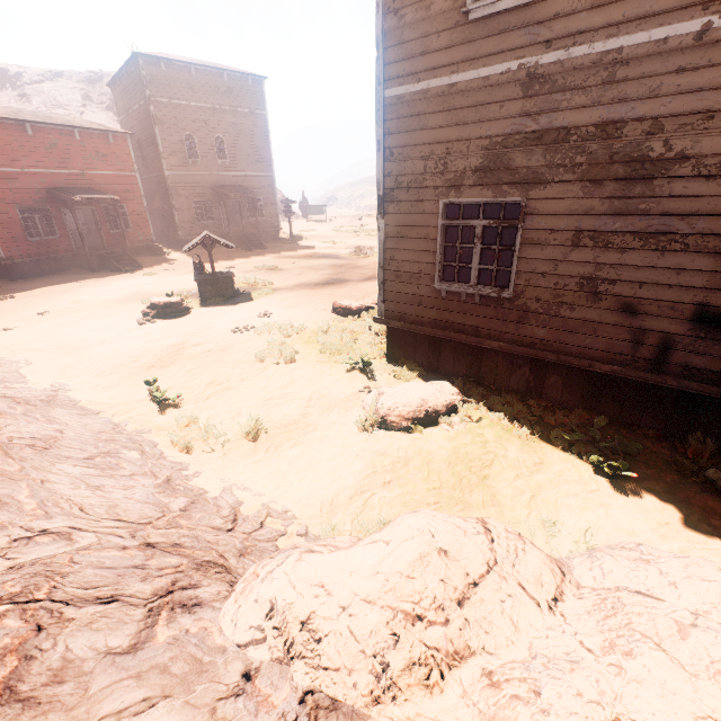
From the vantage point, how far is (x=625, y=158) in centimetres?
458

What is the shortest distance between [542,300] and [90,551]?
20.2 feet

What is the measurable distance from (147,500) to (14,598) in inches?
78.6

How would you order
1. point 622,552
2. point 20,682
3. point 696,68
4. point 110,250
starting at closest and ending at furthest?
1. point 20,682
2. point 622,552
3. point 696,68
4. point 110,250

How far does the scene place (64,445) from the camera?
158 inches

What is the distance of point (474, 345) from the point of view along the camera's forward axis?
689cm

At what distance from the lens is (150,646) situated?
1503 mm

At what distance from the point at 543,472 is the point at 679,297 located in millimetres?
2907

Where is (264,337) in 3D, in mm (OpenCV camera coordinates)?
(-2626, -630, 9828)

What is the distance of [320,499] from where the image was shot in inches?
180

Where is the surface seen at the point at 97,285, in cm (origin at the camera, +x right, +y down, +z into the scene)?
(-1186, -338, 1625)

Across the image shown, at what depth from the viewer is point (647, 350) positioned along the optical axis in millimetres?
5160

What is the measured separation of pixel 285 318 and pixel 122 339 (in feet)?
14.9

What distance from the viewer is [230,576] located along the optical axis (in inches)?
96.7

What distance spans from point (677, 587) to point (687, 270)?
3.89 meters

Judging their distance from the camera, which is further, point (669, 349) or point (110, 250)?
point (110, 250)

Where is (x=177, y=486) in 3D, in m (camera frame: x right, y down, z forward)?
(-2.13, 1.46, 4.19)

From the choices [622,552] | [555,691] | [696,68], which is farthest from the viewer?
[696,68]

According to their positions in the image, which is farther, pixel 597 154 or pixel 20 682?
pixel 597 154

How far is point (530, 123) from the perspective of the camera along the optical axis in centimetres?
507

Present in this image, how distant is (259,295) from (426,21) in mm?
10191

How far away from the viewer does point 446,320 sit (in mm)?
6941
